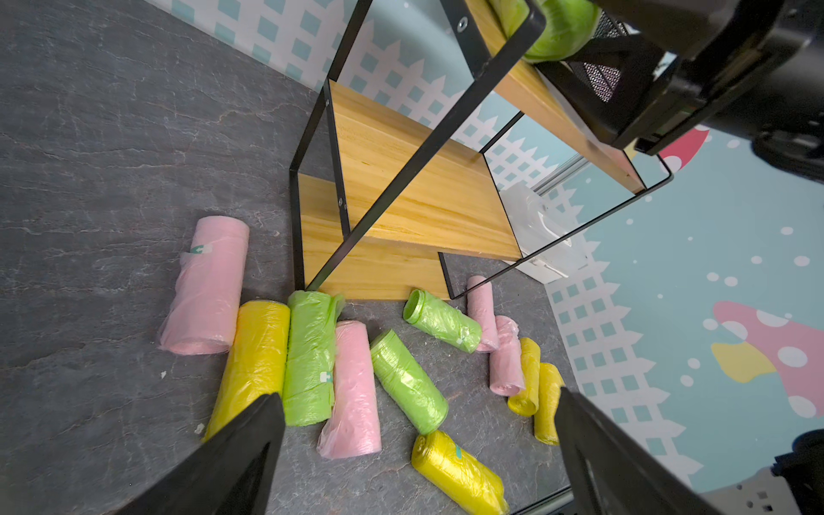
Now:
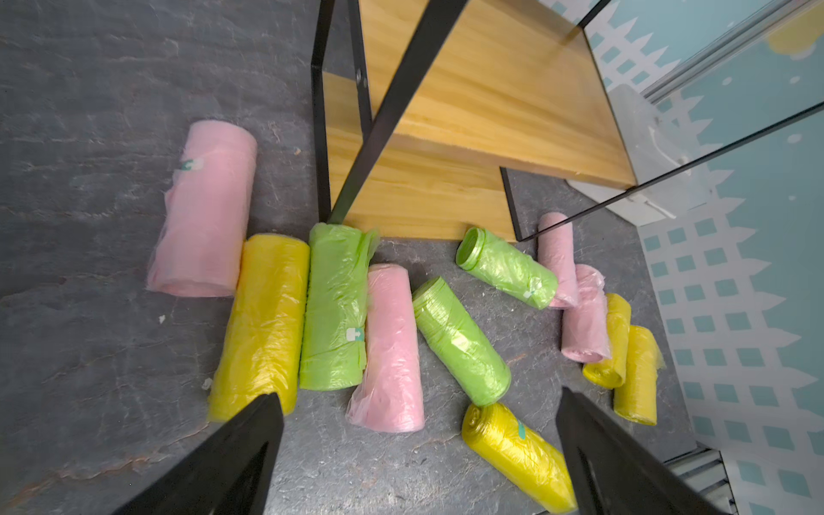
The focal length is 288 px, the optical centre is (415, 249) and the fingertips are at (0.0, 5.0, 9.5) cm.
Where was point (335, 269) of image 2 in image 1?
[311, 325]
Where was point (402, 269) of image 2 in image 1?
[361, 324]
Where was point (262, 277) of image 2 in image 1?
[254, 334]
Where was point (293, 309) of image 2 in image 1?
[278, 359]
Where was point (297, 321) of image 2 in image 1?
[280, 368]
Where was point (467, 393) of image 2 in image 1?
[415, 425]
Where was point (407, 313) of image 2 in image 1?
[366, 358]
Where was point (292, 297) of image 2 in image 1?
[277, 349]
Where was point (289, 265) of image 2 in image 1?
[276, 324]
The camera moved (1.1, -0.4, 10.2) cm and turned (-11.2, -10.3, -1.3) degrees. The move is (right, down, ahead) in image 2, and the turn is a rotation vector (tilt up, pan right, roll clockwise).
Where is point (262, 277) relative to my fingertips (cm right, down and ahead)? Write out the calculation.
In image 1: (254, 334)
Lens distortion: small
Without the rotation = (254, 334) rotated by (11.2, 10.3, 1.3) degrees = (320, 269)
Shift in x = 320 - 262 = 58 px
Pixels from centre = 320 - 415 = -95 px
Depth = (focal length × move right - pixels from centre × move ahead) / shift = (288 × 1.1 - (-95) × 10.2) / 58 = (316.8 - (-969)) / 58 = 1285.8 / 58 = 22.2 cm
Right of the camera ≈ -11.8 cm
Down from the camera ≈ 2.0 cm
Offset = (right, down, depth) - fingertips = (-11.8, 2.0, 22.2) - (0.0, 5.0, 9.5) = (-11.8, -3.0, 12.7) cm
Between the fingers? no
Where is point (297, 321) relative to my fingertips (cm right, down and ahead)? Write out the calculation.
In image 1: (280, 368)
Lens distortion: small
Without the rotation = (280, 368) rotated by (11.2, 10.3, 1.3) degrees = (343, 299)
Shift in x = 343 - 297 = 46 px
Pixels from centre = 343 - 415 = -72 px
Depth = (focal length × move right - pixels from centre × move ahead) / shift = (288 × 1.1 - (-72) × 10.2) / 46 = (316.8 - (-734.4)) / 46 = 1051.2 / 46 = 22.9 cm
Right of the camera ≈ -9.4 cm
Down from the camera ≈ 5.3 cm
Offset = (right, down, depth) - fingertips = (-9.4, 5.3, 22.9) - (0.0, 5.0, 9.5) = (-9.4, 0.3, 13.4) cm
Between the fingers? no
